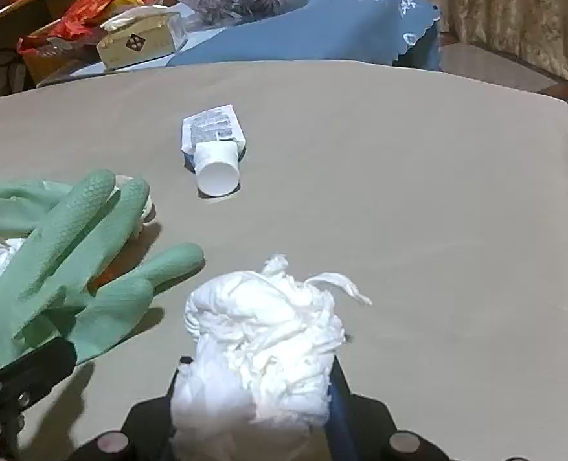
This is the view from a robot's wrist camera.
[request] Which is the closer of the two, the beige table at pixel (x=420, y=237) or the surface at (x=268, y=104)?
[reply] The beige table at pixel (x=420, y=237)
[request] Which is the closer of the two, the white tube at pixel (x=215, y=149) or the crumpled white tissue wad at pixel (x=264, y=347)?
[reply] The crumpled white tissue wad
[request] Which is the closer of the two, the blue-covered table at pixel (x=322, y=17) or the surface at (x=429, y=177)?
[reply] The surface at (x=429, y=177)
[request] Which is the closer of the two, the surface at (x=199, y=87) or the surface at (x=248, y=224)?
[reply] The surface at (x=248, y=224)
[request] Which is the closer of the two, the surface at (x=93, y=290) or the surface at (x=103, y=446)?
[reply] The surface at (x=103, y=446)
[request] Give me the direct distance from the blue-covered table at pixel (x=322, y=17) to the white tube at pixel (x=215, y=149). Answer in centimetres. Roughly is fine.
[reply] 45 centimeters
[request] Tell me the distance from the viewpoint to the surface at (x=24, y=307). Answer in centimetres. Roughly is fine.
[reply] 15 centimeters
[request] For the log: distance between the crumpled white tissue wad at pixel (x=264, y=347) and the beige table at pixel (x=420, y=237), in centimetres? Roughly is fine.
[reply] 13 centimeters
